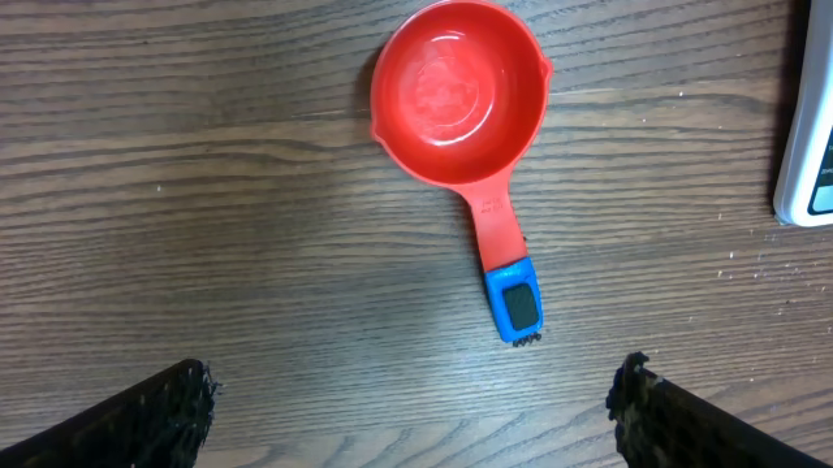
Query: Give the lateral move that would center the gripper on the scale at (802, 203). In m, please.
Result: 0.175 metres to the right
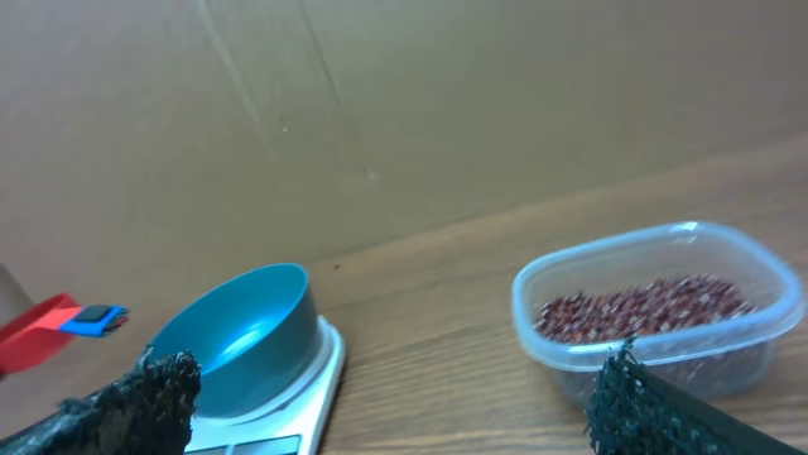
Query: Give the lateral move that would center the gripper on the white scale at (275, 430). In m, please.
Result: 0.105 metres to the left
